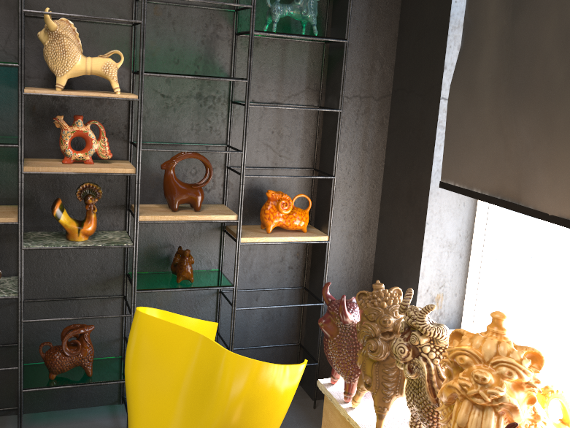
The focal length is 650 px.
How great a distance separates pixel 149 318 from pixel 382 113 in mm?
1730

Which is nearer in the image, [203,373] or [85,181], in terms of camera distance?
[203,373]

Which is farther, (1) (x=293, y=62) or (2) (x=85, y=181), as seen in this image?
(1) (x=293, y=62)

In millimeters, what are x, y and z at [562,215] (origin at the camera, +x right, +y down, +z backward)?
(983, 6, -2326)

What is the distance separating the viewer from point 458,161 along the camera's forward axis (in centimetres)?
287

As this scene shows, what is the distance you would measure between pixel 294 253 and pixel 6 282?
149 cm

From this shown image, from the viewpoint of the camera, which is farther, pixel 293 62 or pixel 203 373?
pixel 293 62

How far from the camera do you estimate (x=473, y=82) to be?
275cm

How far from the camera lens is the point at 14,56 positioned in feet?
9.36

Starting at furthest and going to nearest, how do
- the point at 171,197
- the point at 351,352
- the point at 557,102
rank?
1. the point at 171,197
2. the point at 351,352
3. the point at 557,102

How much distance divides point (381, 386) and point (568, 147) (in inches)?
41.4

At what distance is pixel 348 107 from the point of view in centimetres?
331

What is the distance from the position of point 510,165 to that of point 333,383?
1127 millimetres

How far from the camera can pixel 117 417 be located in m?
3.28

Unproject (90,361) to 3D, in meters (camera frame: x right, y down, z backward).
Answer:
(-0.93, 0.70, -3.09)

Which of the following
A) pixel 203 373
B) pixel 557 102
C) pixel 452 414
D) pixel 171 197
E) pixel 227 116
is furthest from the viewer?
pixel 227 116

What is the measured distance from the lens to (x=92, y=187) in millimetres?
2960

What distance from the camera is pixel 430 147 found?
3056 mm

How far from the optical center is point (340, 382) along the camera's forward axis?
8.86 feet

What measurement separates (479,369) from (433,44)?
1.81m

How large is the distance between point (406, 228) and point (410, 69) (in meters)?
0.80

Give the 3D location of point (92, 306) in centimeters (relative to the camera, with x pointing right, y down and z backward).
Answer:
(-97, 47, -324)

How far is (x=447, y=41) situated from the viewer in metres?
2.93
